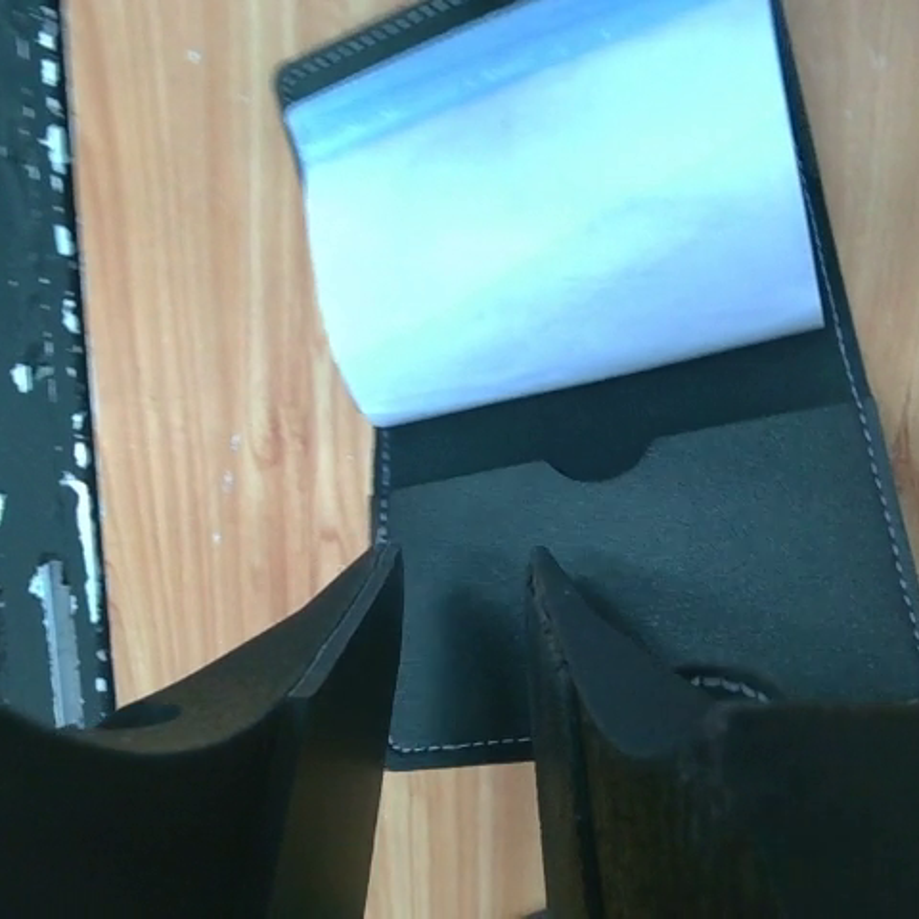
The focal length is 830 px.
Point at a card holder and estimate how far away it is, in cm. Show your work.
Pixel: (692, 473)
Opposite edges: (377, 467), (859, 351)
Apparent span = sqrt((859 - 377)^2 + (467 - 351)^2) = 496 px
Real span ≈ 10.0 cm
Distance = focal length * real span / apparent span = 830 * 10.0 / 496 = 16.7 cm
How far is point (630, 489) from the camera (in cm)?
16.1
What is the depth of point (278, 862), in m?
0.06
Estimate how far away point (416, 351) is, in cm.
16.7
